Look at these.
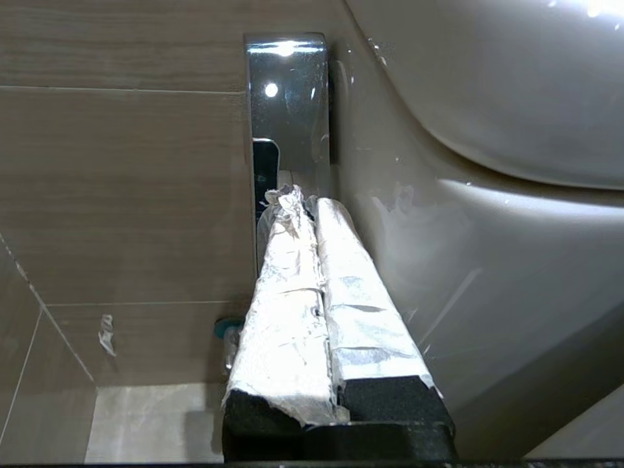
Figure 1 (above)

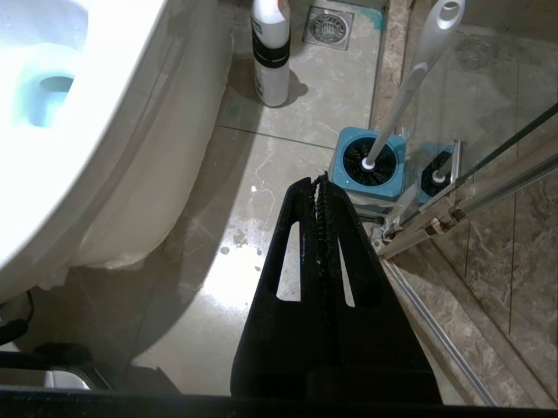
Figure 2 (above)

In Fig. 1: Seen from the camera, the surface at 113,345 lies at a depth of 600 millimeters.
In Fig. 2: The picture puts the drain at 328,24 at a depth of 794 millimeters.
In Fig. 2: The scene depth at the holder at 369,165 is 536 millimeters.
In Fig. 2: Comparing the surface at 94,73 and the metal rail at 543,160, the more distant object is the surface at 94,73.
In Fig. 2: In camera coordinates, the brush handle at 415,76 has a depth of 351 millimeters.
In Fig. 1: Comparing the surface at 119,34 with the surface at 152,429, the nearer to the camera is the surface at 119,34.
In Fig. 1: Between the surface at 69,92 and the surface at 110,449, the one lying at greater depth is the surface at 110,449.
